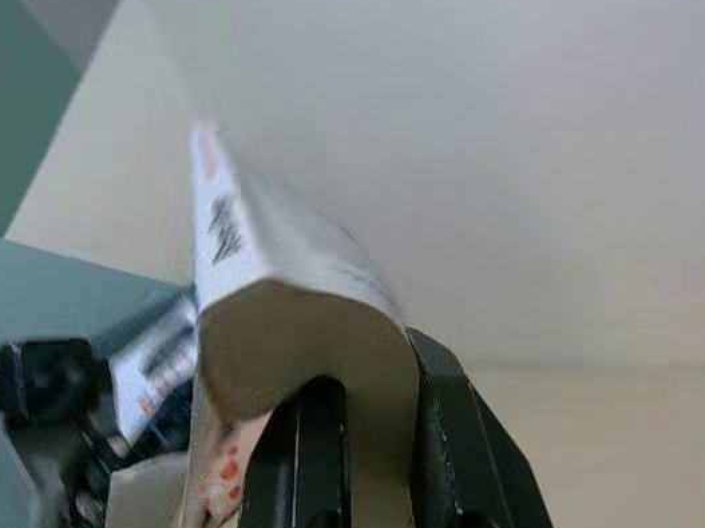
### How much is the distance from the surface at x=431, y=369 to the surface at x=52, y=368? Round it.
24 centimeters.

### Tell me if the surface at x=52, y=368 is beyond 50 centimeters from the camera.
No.

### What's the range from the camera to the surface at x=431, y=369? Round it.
8 centimeters.

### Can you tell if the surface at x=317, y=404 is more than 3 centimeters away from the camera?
Yes.

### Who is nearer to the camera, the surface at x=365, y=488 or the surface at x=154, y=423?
The surface at x=365, y=488.

